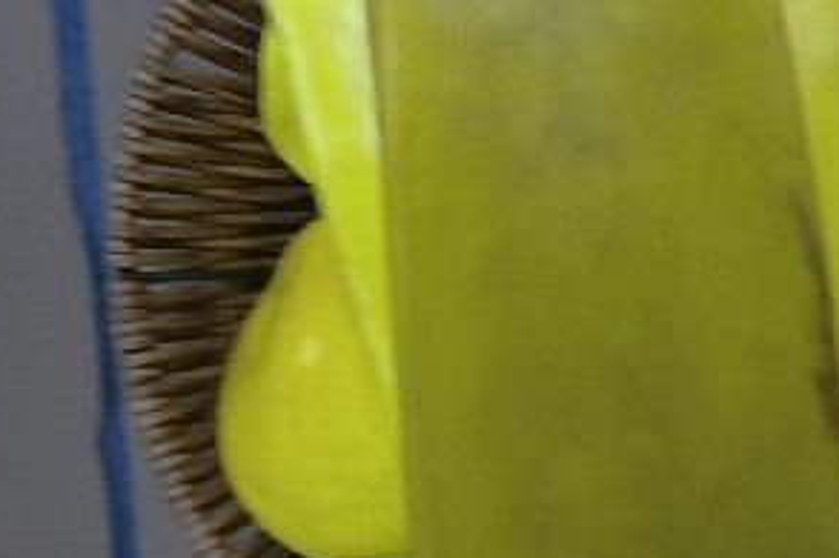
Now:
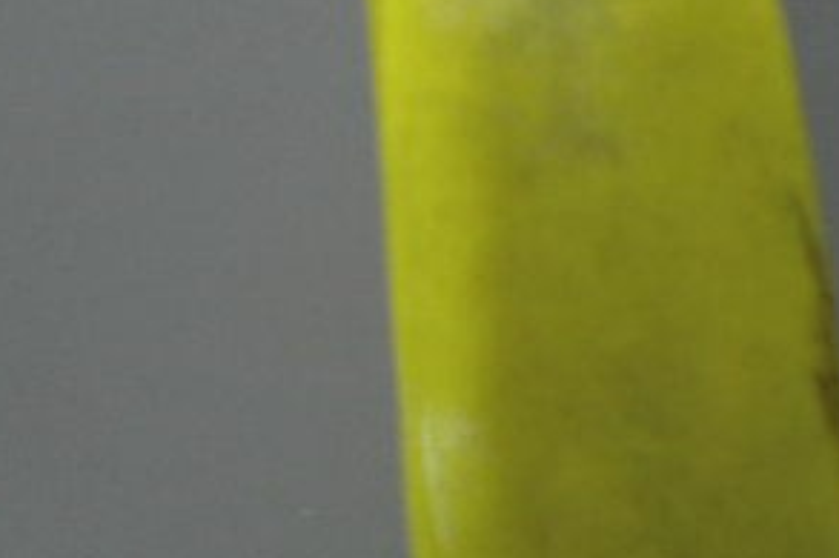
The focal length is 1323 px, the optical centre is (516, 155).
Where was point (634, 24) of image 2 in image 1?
moved
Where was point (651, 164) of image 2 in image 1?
moved
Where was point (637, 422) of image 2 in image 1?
moved
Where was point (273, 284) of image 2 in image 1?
out of view
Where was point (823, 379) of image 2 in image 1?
on the gripper
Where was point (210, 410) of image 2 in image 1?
out of view
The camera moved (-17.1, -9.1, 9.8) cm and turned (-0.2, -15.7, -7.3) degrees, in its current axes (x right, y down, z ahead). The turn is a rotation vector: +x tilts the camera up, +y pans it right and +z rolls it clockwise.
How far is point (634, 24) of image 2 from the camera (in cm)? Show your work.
In image 1: it moved, so can't triangulate
Depth ≈ 11.7 cm
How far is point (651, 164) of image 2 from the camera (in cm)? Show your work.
In image 1: it moved, so can't triangulate
Depth ≈ 11.6 cm
